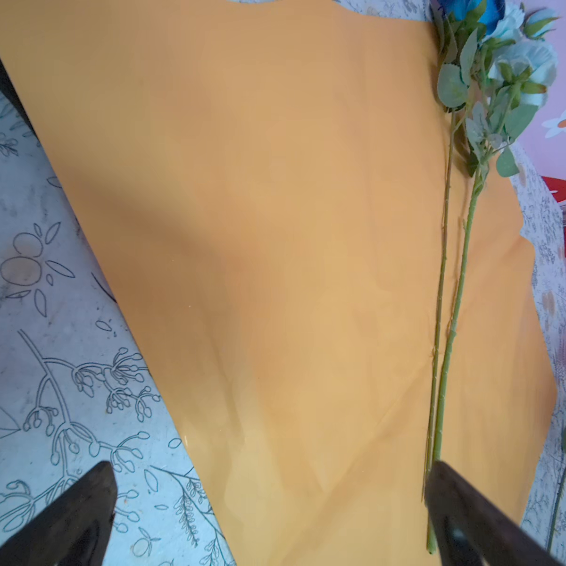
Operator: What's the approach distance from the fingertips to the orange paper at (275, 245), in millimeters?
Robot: 127 millimeters
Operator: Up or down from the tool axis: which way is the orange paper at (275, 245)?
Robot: up
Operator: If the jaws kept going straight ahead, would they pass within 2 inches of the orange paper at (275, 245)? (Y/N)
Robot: Y
